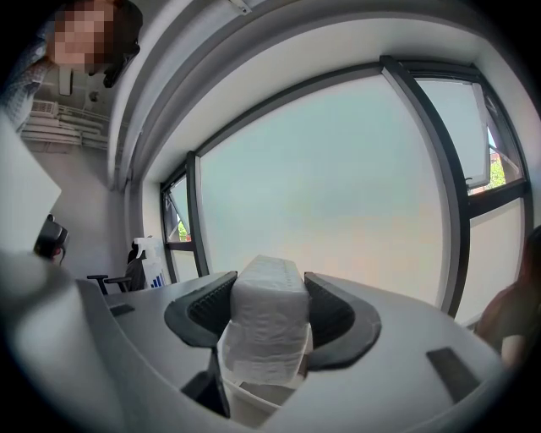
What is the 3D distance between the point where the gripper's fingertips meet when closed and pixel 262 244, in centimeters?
69.9

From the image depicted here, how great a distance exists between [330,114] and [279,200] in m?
0.573

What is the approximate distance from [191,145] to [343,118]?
1171 millimetres

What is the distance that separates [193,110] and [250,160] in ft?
1.659

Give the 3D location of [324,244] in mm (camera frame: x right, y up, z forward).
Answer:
(276, -163, 614)

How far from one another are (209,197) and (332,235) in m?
0.974

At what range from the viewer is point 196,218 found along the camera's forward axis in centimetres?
100.2

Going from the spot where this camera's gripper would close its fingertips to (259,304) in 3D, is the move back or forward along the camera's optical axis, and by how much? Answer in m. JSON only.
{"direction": "back", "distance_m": 0.023}

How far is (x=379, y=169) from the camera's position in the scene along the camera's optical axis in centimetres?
47.2

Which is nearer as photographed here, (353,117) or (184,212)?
(353,117)

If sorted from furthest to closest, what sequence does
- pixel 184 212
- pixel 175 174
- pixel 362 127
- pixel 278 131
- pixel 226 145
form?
pixel 184 212 → pixel 175 174 → pixel 226 145 → pixel 278 131 → pixel 362 127

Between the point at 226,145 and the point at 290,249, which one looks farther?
the point at 226,145

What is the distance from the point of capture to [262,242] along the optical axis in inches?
31.01

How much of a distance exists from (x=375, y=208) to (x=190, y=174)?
134.6cm

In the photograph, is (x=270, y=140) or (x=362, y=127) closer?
(x=362, y=127)

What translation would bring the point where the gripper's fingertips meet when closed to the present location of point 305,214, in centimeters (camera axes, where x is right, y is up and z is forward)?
(19.2, 4.6, 55.0)

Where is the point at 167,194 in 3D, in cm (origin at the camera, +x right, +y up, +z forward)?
(-141.9, 25.1, 146.8)

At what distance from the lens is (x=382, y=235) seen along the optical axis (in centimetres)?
47.9

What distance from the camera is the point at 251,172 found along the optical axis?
2.668 ft

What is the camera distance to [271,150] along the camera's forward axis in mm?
738

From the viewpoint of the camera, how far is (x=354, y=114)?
0.498m

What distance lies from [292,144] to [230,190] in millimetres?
532

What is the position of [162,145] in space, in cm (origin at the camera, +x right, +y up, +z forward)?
(-93.4, 59.1, 82.5)

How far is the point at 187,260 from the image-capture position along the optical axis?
1.237 metres

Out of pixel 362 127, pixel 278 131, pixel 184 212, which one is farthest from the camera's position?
pixel 184 212

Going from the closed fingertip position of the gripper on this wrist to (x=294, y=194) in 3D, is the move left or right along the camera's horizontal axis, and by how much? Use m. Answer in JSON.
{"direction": "right", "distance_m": 0.138}

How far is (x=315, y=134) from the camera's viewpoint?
0.608 metres
